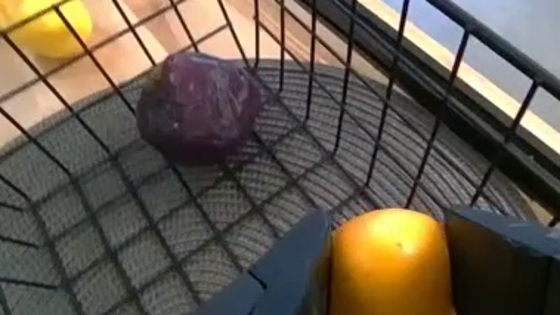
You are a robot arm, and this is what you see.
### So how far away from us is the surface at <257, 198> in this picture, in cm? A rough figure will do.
Around 28 centimetres.

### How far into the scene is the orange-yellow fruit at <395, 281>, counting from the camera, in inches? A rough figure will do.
Around 4 inches.

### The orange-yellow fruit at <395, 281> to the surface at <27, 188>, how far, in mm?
Around 278 millimetres.

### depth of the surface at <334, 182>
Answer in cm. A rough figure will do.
Around 27 centimetres.

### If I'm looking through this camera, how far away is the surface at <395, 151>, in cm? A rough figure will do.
Around 27 centimetres.

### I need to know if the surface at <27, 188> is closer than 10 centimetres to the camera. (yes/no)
No.

